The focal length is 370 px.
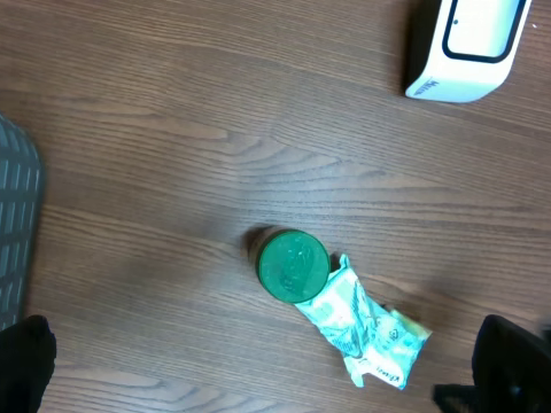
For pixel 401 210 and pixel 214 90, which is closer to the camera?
pixel 214 90

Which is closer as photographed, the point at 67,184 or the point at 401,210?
the point at 67,184

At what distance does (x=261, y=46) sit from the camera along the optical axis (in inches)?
16.52

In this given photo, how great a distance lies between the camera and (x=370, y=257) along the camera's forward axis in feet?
1.436

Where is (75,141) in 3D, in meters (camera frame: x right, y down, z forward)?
(-0.216, -0.070, 0.384)

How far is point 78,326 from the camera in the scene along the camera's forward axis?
1.258 ft

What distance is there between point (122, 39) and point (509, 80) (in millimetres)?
453

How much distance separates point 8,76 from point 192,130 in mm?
205

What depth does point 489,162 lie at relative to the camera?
1.521 feet

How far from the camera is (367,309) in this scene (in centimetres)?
40.1

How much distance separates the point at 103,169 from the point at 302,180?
0.718 feet

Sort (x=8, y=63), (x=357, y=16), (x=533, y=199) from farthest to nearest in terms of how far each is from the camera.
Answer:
(x=533, y=199) → (x=357, y=16) → (x=8, y=63)

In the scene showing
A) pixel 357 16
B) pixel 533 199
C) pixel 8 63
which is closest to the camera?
pixel 8 63

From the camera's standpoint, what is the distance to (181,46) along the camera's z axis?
0.405m

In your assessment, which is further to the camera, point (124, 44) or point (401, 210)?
point (401, 210)

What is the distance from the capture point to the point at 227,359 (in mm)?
410

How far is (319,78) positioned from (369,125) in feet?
0.256

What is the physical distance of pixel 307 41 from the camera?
428 millimetres

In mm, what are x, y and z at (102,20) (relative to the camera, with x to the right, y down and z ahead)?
(-189, -205, 391)

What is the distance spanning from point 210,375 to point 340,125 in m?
0.316

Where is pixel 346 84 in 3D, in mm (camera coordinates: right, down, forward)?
(80, -140, 435)

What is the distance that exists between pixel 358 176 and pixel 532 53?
26.3 centimetres

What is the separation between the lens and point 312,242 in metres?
0.337
